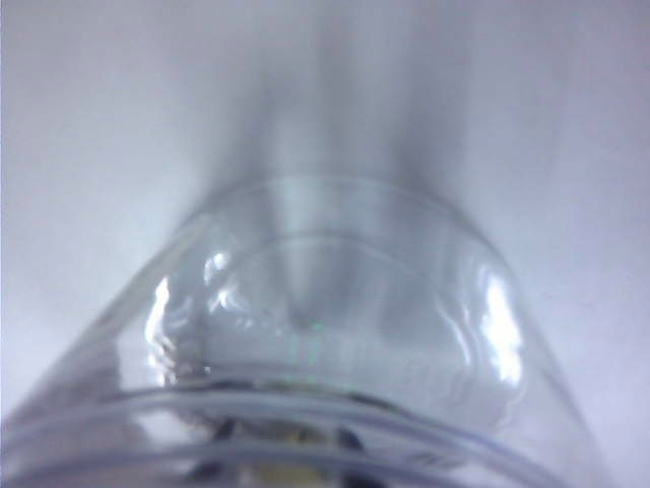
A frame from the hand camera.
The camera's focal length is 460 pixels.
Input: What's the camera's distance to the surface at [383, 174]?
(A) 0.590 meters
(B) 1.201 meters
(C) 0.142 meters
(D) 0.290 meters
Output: C
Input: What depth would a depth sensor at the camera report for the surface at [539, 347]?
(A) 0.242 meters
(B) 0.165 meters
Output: B
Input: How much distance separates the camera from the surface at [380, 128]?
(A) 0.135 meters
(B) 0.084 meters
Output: A
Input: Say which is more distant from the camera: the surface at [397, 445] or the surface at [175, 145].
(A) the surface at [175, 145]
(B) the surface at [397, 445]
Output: B
